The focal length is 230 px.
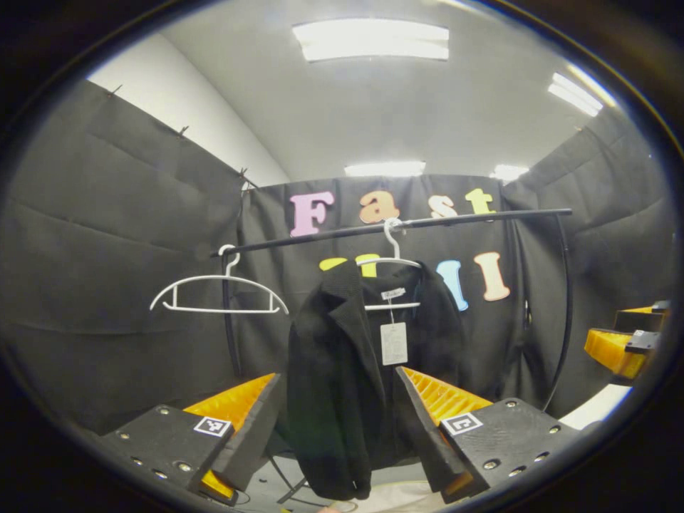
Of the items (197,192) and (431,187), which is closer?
(197,192)

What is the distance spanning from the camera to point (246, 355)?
1118mm

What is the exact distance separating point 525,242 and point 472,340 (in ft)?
2.220

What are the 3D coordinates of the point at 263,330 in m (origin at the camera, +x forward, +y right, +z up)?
(1.184, -0.448, -0.479)

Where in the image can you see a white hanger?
[396,258]

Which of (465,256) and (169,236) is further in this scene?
(465,256)

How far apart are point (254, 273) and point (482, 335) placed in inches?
54.62

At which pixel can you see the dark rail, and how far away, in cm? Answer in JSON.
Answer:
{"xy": [392, 226], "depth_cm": 53.4}

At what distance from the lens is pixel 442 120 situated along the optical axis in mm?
2057

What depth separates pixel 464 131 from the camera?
6.965 feet

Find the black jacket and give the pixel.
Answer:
(343, 370)

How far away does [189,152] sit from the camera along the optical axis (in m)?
1.016

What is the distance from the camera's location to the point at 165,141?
812mm

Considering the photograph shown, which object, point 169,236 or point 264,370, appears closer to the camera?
point 169,236

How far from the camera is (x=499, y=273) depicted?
41.11 inches

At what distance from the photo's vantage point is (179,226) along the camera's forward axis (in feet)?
3.039

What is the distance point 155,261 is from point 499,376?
6.352 ft

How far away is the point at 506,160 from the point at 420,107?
153.1 centimetres

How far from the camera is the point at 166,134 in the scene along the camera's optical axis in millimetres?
809

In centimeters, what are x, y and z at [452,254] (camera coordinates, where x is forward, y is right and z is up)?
(115.1, 60.7, 1.7)

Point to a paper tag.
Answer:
[393,343]
